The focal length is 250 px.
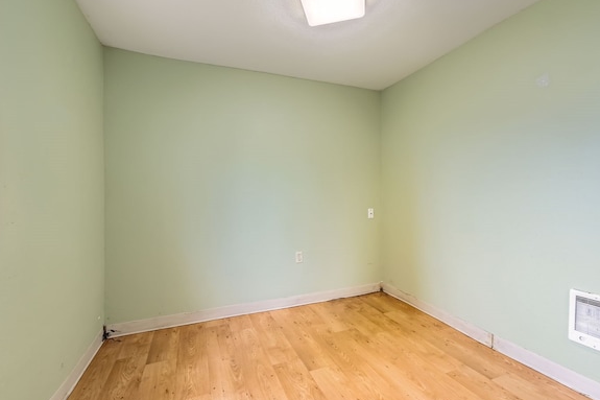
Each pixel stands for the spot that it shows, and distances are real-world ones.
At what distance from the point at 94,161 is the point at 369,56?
2427 mm

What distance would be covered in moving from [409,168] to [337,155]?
0.78 meters

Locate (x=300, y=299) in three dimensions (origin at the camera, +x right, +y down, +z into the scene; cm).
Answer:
(0, 106, 268)

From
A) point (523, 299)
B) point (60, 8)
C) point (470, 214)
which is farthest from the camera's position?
point (470, 214)

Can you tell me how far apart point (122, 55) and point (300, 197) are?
1986 millimetres

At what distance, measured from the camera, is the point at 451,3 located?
1.65 m

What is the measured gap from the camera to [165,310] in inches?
87.7

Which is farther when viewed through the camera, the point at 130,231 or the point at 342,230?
the point at 342,230

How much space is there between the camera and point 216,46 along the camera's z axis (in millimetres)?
2099

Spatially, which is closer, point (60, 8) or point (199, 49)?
point (60, 8)

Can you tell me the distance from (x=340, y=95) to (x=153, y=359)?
299 cm

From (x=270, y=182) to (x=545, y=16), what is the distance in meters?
2.31

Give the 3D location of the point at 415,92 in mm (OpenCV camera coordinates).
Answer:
(1187, -1097, 2592)

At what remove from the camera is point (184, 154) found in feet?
7.50

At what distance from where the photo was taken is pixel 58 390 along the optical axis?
4.51 ft

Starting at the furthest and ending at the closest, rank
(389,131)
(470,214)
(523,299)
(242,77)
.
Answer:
(389,131)
(242,77)
(470,214)
(523,299)

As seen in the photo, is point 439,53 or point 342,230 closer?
point 439,53

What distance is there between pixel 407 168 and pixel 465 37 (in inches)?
46.9

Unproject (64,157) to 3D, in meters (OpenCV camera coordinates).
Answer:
(-1.37, -0.25, 1.48)

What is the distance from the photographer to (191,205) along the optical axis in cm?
230

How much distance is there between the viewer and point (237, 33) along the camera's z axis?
1944mm

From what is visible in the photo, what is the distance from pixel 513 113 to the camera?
1780 millimetres

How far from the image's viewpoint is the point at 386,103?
2.99 metres
